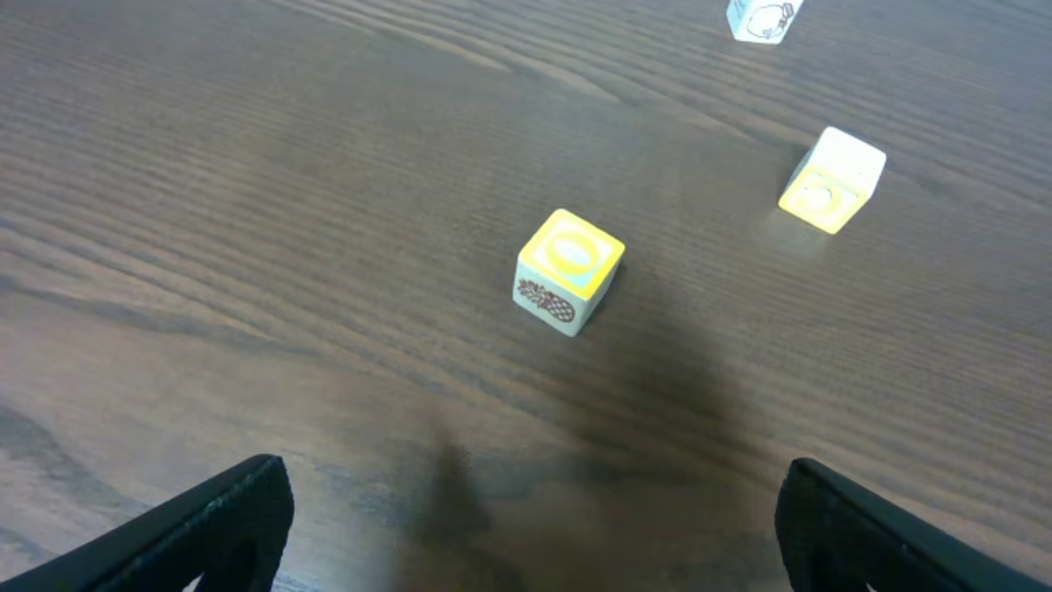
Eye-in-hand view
Q: Grasp planning: width of the block at x=571, y=254? (Unit: cm)
A: 3 cm
Q: What's the straight distance from the cream cube at x=768, y=25 over to the block at x=571, y=254?
a. 38 cm
b. 23 cm
A: b
Q: Depth of the block at x=571, y=254 from the viewer?
a. 47 cm
b. 19 cm
c. 30 cm
d. 12 cm
A: b
